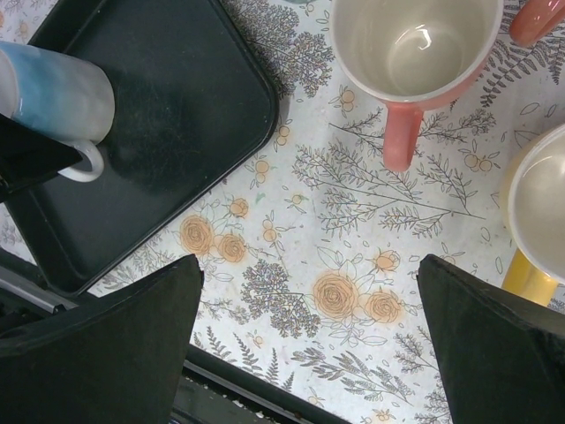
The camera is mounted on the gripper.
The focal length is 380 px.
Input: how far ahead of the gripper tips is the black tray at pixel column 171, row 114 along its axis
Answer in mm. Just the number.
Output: 224
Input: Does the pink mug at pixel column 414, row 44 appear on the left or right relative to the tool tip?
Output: right
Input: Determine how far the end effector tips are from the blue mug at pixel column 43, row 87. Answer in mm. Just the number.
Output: 309
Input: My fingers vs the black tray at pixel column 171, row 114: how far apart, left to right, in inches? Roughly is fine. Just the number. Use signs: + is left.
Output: 5
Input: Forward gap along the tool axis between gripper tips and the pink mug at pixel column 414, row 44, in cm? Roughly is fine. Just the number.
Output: 19
